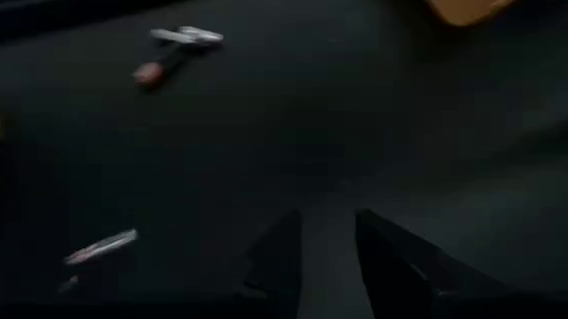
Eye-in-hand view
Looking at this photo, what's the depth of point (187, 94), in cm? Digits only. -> 28.3
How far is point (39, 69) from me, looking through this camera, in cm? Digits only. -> 26.7
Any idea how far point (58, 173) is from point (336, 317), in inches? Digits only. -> 9.1
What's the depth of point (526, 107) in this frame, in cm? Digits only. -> 35.5
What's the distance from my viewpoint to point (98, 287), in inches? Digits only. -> 8.7
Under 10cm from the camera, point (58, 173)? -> no
